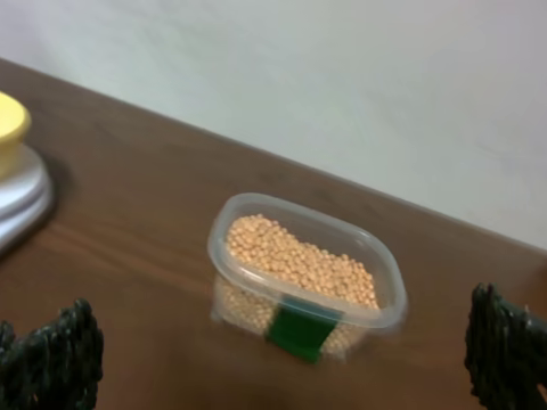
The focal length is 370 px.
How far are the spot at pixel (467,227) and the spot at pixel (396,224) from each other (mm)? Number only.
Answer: 180
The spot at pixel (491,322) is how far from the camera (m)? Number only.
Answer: 0.080
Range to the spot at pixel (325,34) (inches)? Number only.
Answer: 21.0
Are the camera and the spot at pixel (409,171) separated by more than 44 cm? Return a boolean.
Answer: True
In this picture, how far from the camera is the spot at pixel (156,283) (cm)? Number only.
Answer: 31.2
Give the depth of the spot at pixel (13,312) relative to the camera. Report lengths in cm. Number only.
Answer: 25.1
